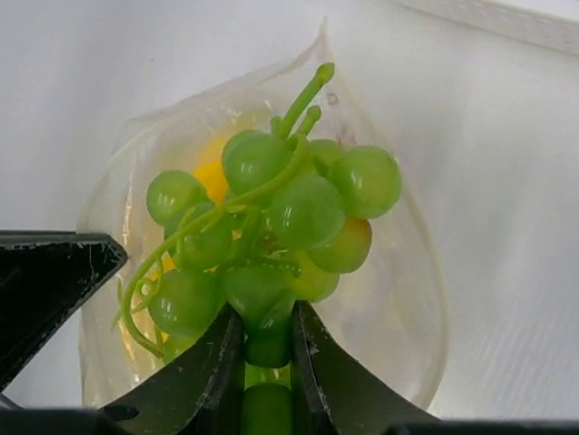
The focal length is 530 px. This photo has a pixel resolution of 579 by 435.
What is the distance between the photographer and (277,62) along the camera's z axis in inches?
14.66

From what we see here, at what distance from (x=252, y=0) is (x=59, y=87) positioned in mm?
192

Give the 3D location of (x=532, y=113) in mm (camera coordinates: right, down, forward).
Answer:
(138, -59, 299)

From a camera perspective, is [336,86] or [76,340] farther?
[76,340]

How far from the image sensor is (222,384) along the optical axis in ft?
0.285

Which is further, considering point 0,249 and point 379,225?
point 379,225

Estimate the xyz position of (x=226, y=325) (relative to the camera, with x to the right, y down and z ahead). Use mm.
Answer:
(-14, 25, 118)

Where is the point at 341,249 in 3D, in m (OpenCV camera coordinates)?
(0.014, 0.009, 0.144)

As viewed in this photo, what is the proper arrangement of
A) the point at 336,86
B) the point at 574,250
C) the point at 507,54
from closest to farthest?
the point at 574,250 < the point at 507,54 < the point at 336,86

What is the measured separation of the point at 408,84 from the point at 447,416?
199 millimetres

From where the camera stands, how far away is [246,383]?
12.7 cm

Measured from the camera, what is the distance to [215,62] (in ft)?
1.292

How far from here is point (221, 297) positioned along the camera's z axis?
137 millimetres

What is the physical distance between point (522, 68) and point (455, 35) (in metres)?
0.046

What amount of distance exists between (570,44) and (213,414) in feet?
0.911

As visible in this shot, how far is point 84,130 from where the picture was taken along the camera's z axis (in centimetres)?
43.7

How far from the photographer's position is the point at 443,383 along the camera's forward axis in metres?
0.294

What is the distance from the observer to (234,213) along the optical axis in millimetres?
139

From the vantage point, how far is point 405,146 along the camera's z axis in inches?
12.80

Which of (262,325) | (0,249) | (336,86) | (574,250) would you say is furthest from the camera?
(336,86)

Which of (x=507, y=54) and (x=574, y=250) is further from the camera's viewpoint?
(x=507, y=54)

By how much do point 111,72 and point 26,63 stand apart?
109 mm

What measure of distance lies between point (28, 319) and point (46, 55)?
0.370 meters
